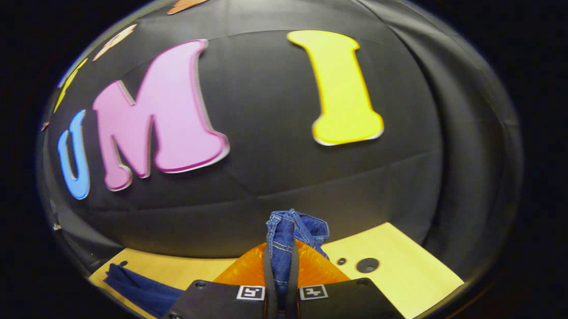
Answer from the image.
Question: How far do you reckon the surface at (259, 48) is from the surface at (298, 169)? Answer in a sentence.
Answer: They're about 32.2 cm apart.

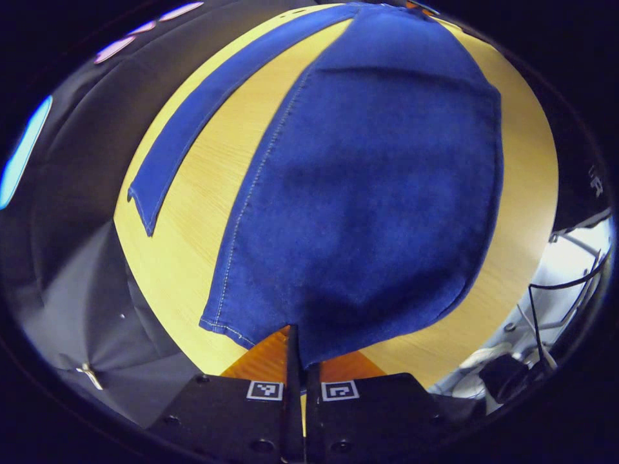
Question: How far do you reckon the surface at (300, 211) is from the surface at (266, 270)? Answer in a sentence.
Answer: They're about 5.5 cm apart.

